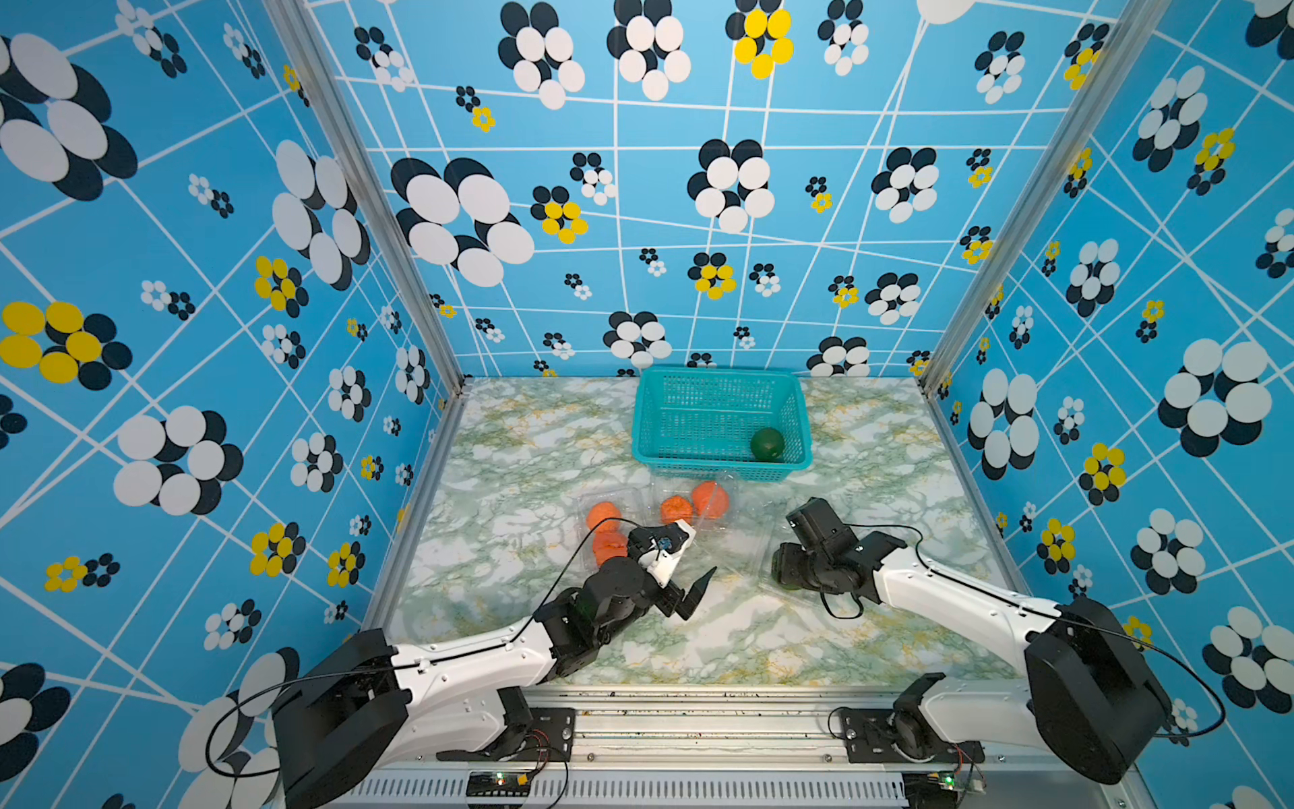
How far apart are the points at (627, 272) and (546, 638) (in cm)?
73.7
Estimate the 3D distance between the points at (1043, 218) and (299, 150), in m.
1.249
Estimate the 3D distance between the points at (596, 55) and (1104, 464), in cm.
101.6
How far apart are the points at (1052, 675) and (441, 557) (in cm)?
91.8
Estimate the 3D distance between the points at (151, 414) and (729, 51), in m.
0.887
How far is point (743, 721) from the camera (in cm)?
78.4
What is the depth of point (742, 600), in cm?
88.8
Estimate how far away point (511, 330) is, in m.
1.152
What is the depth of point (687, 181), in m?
0.906
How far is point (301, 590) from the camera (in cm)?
75.5
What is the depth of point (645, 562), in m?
0.715
